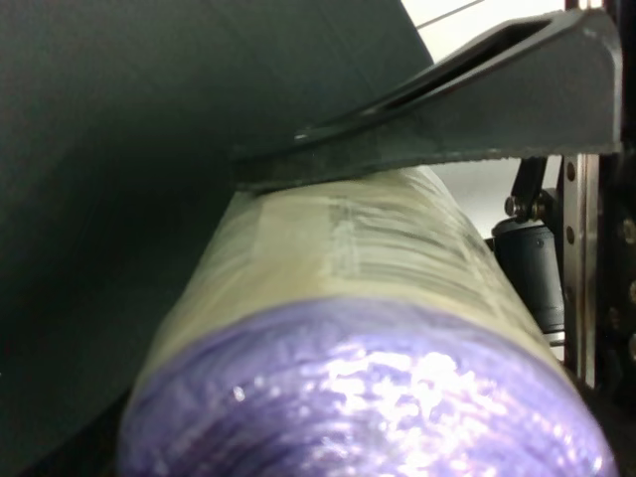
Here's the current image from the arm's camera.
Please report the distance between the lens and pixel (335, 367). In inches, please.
3 inches

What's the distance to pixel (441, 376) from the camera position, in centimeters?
8 centimeters

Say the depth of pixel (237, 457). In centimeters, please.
8 centimeters

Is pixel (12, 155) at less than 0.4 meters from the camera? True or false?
True

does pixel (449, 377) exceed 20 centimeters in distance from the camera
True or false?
False

